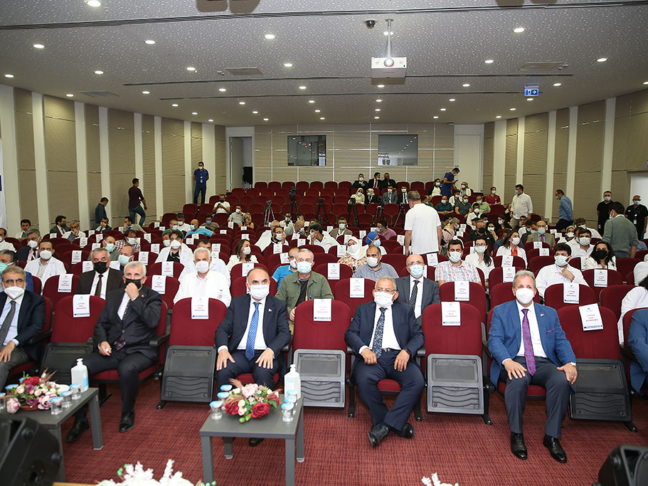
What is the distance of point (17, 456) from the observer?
193cm

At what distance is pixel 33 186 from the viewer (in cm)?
1179

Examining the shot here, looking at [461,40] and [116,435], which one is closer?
[116,435]

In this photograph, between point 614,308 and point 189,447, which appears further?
point 614,308

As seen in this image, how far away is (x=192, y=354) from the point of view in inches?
159

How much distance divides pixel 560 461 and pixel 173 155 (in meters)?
16.7

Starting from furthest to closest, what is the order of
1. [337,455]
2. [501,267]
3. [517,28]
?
[517,28]
[501,267]
[337,455]

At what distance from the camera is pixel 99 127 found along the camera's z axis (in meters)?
14.2

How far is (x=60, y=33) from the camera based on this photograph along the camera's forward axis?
7.22 meters

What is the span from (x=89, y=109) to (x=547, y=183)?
49.4 ft

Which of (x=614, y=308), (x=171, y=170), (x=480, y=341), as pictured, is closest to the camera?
(x=480, y=341)

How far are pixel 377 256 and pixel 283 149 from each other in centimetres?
1543

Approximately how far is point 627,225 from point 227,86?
9.25 metres

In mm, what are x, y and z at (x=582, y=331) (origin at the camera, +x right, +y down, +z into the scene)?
(2184, 751, 3878)

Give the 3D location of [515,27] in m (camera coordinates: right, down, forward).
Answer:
(2.96, -3.33, 7.08)

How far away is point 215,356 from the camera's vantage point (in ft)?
13.0

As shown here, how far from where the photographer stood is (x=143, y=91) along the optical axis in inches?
467

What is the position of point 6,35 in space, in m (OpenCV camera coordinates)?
(-5.16, -3.36, 7.26)

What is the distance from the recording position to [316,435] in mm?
3605

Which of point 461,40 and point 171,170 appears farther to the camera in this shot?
point 171,170

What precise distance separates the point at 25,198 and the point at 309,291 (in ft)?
33.5

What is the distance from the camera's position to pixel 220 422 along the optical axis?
9.16 ft

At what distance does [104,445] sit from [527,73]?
1049cm
